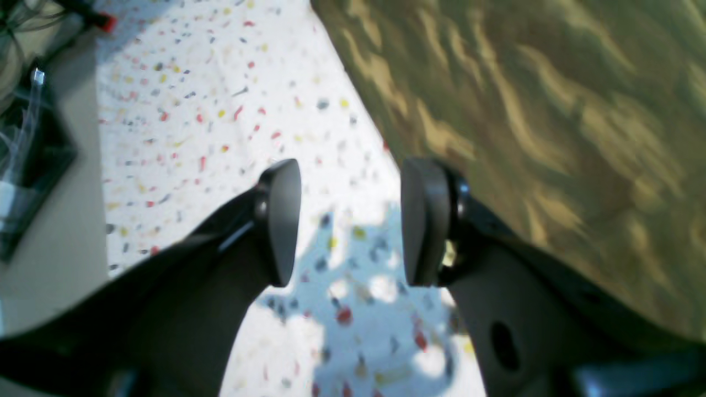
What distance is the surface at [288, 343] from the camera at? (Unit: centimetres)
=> roughly 25.2 centimetres
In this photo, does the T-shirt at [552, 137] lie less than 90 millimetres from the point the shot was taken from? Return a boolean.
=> false
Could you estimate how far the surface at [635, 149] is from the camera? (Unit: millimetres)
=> roughly 190 millimetres
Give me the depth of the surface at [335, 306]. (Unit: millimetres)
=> roughly 244 millimetres
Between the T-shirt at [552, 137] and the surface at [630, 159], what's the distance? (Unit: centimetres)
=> roughly 4.7 centimetres
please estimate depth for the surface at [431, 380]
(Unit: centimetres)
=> roughly 20.7 centimetres
